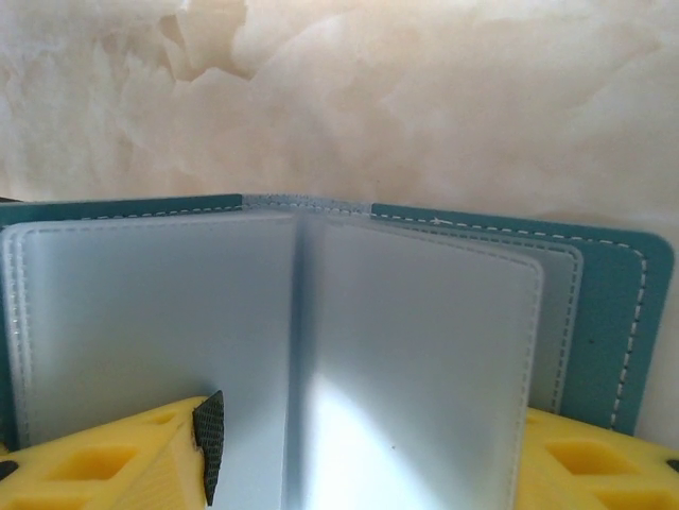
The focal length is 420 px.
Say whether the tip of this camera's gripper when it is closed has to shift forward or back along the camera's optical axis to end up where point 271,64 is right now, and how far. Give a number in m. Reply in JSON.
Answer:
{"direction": "forward", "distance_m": 0.021}

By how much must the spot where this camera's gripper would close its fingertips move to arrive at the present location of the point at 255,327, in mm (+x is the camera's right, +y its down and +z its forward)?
(-20, -20, 1)

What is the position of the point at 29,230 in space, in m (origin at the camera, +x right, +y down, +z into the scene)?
(-0.051, -0.005, 0.067)

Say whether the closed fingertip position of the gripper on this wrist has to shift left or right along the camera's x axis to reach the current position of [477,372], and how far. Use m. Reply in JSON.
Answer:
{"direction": "right", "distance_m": 0.022}

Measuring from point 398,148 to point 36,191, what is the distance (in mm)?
199

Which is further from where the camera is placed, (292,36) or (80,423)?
(292,36)

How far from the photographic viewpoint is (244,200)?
0.413 ft

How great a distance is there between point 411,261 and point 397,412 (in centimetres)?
3.0

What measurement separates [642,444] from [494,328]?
0.031m

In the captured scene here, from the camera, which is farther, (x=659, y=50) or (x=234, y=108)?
(x=234, y=108)

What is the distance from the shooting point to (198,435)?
81mm

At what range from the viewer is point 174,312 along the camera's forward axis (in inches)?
3.24

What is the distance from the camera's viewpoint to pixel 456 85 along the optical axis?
8.8cm

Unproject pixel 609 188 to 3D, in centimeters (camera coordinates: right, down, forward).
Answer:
(5.0, -1.3, 7.6)

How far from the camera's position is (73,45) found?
167 millimetres

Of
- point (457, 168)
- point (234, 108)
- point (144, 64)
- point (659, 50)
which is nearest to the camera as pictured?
point (659, 50)

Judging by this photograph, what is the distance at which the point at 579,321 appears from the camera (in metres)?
0.078

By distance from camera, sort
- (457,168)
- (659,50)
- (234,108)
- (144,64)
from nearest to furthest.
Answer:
(659,50) → (457,168) → (234,108) → (144,64)

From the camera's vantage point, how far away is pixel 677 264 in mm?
72

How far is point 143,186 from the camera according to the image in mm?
155

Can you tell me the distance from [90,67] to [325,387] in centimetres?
15.6

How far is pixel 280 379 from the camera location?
101 millimetres

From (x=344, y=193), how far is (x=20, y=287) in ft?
0.230

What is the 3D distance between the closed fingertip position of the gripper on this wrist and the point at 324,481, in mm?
21

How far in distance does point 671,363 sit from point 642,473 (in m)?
0.025

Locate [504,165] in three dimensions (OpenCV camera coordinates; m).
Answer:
(0.034, -0.019, 0.085)

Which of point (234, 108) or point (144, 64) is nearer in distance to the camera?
point (234, 108)
